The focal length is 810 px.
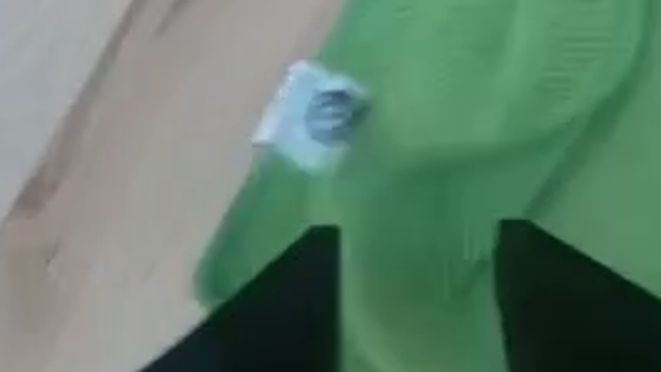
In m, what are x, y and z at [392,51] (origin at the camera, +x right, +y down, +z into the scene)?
(0.014, -0.029, 0.174)

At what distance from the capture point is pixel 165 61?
192 millimetres

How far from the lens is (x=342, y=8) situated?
0.590 feet

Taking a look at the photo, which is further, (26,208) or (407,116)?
(26,208)

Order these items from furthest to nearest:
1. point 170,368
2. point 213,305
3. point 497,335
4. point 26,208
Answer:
point 26,208, point 213,305, point 497,335, point 170,368

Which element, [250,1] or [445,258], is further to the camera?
[250,1]

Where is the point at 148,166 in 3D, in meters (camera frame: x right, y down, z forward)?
(-0.042, -0.005, 0.188)

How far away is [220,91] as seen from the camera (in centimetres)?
18.6

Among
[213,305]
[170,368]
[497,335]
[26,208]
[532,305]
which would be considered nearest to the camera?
[170,368]

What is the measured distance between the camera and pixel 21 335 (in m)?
0.19

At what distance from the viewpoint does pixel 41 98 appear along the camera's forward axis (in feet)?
0.66

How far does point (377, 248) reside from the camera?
163 millimetres

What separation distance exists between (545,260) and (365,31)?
0.10 metres

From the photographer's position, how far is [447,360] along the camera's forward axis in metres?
0.15

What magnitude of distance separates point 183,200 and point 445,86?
0.210 ft

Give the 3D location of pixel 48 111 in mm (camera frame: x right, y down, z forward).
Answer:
(-70, -19, 200)

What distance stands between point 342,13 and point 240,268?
0.198 feet

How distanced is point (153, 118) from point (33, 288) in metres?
0.05

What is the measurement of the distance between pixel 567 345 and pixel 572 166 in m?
0.08

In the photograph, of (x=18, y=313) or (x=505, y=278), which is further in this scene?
(x=18, y=313)

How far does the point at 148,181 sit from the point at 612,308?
5.11 inches

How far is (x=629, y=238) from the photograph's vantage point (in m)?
0.15

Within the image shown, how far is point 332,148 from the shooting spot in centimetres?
17.0
